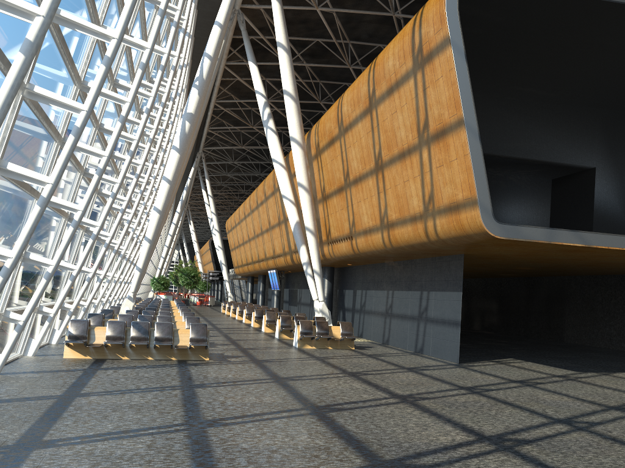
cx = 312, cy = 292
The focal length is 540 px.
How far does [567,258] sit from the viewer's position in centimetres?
1446

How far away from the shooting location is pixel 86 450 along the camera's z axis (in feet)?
18.2

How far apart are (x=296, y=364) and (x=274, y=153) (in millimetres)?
13175

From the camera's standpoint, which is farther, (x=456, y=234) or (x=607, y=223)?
(x=607, y=223)

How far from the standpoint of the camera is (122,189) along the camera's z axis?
801 inches

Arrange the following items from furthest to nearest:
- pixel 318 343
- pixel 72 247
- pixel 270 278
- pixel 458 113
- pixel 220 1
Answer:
pixel 270 278 > pixel 220 1 > pixel 318 343 > pixel 72 247 > pixel 458 113

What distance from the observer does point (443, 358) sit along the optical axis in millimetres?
15619

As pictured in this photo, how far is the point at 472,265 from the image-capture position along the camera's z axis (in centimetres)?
1960

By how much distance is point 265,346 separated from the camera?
17.0 metres

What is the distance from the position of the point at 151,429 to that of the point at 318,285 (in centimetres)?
1548

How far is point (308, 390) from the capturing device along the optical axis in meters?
9.64

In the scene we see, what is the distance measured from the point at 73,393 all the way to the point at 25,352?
15.6 feet

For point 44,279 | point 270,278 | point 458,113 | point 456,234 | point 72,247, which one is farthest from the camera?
point 270,278

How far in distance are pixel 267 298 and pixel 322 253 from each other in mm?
21981

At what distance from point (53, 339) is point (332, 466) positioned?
12.0 m

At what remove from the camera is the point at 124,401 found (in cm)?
795

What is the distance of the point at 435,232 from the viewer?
1270cm

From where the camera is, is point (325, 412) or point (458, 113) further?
point (458, 113)

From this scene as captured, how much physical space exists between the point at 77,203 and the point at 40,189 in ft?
12.1

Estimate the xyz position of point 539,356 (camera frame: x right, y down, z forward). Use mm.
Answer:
(7586, 2154, 17954)

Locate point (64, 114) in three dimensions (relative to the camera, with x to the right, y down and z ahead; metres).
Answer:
(-4.50, -3.24, 9.77)

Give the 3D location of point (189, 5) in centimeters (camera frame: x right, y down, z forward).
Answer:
(-358, -836, 1564)

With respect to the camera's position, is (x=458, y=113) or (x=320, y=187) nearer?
(x=458, y=113)
